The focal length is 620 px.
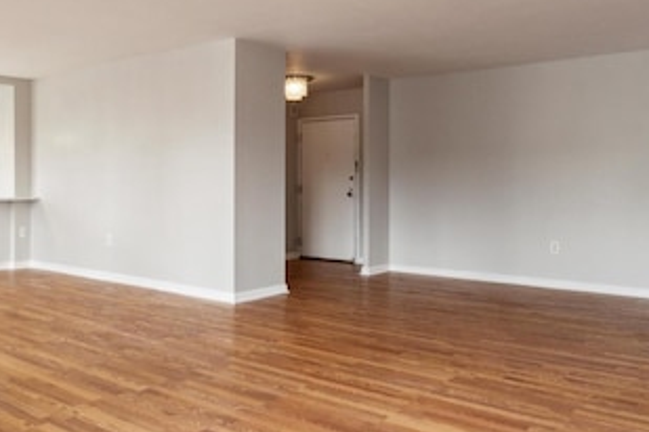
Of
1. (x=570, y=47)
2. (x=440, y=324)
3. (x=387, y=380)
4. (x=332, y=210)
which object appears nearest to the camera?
(x=387, y=380)

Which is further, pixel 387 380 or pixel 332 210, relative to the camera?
pixel 332 210

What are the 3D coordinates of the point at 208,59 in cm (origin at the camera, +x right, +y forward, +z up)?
(-108, 557, 144)

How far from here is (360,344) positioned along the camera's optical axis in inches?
172

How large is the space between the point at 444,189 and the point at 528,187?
3.09ft

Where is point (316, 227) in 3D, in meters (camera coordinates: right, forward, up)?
(-0.17, 8.98, -0.15)

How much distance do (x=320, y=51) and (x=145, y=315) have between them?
3010mm

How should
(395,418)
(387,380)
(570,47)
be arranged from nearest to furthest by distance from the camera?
(395,418)
(387,380)
(570,47)

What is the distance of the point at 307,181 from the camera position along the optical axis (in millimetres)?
9017

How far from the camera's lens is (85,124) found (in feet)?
22.0

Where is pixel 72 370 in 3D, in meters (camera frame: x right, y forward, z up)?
(-1.46, 3.46, -0.89)

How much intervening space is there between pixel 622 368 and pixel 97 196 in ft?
16.7

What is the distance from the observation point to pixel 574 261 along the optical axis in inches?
273

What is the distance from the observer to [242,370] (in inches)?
143

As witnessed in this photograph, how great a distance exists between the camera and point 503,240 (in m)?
7.34

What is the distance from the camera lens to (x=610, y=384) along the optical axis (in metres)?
3.74

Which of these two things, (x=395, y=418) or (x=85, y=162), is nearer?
(x=395, y=418)

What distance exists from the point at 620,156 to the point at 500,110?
1.28 metres

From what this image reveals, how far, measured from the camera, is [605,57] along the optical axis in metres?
6.67

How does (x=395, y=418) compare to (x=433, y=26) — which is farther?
(x=433, y=26)

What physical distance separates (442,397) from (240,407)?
1039 millimetres

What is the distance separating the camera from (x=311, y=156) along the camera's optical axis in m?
8.99

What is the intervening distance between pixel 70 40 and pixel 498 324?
4319 millimetres
